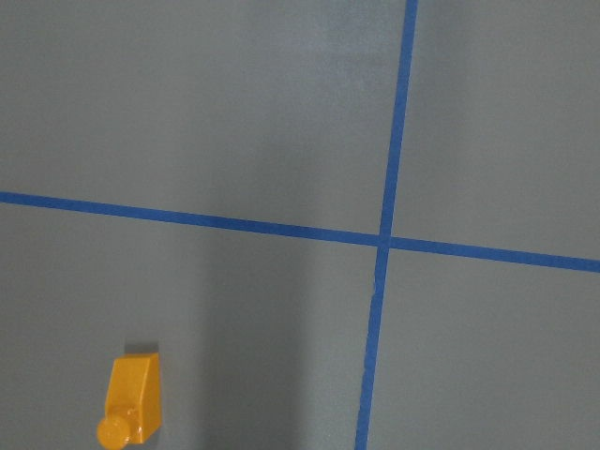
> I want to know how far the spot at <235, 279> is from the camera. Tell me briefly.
Maybe 37.9 centimeters.
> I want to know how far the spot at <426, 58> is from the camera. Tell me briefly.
Maybe 37.3 centimeters.
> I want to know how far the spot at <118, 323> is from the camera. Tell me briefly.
Maybe 38.5 centimeters.
